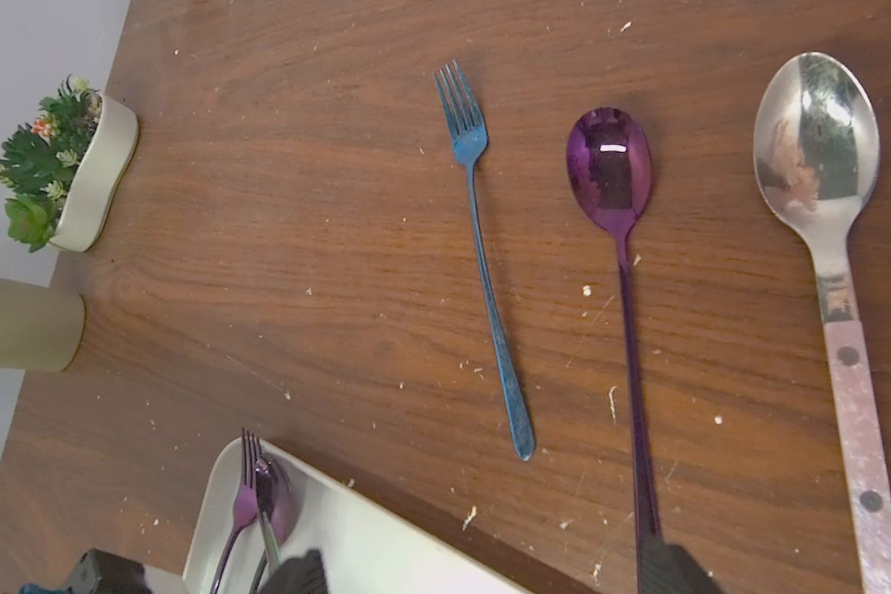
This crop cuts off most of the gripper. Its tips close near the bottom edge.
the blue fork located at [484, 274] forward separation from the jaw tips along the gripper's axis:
189 millimeters
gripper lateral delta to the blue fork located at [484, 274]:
13 millimeters right
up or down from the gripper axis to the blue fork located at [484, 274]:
down
